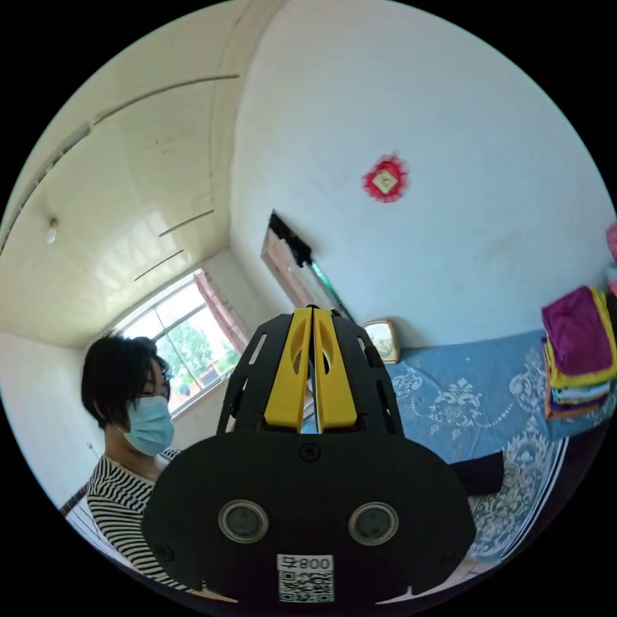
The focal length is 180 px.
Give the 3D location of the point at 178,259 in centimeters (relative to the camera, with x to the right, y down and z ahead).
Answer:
(-261.8, -107.6, 286.6)

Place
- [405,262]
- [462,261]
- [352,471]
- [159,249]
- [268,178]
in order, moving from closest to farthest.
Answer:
[352,471] → [462,261] → [405,262] → [268,178] → [159,249]

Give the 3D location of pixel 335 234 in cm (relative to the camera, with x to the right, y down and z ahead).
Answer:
(18.8, -65.7, 140.3)

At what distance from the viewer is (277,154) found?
4.149 feet

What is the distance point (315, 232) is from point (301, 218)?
8.55 inches

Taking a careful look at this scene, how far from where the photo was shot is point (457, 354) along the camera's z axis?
3.134ft

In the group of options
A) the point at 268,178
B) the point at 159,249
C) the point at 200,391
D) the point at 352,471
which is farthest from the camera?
the point at 200,391

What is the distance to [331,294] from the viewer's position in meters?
1.904

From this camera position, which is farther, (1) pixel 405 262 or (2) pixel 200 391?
(2) pixel 200 391

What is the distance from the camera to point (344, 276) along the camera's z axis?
1.614 metres

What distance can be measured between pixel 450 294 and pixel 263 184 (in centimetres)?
206.5

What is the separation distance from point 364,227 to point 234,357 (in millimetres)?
3505

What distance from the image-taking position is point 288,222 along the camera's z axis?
175.7 cm

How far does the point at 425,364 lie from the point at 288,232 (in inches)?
69.15

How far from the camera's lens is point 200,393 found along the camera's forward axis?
10.775 feet

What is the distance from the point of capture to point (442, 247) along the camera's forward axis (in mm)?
834

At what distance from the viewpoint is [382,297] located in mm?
1398

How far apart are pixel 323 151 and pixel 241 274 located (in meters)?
3.118

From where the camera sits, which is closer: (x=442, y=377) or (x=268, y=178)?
(x=442, y=377)

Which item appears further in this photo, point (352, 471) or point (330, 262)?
point (330, 262)

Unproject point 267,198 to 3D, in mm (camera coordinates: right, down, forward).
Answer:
(-507, -1308, 1771)

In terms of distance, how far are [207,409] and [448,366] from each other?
13.899 ft

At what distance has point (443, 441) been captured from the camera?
570 mm
